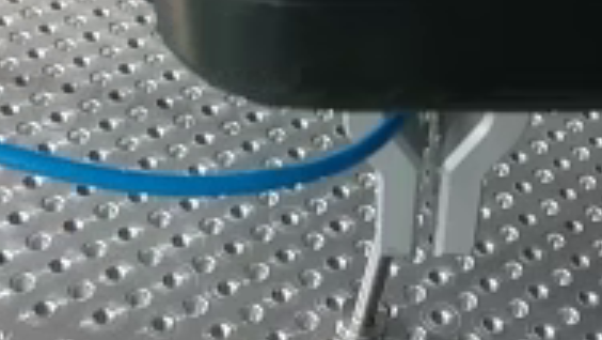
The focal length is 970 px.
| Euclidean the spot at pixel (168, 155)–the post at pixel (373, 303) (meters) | 0.117 |
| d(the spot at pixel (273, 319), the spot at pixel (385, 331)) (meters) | 0.041 |
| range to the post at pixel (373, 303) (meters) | 0.338 |
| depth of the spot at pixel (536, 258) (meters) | 0.394 |
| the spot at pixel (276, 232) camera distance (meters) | 0.381 |
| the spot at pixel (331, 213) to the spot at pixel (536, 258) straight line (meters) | 0.086 |
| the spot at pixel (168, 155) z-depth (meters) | 0.405 |
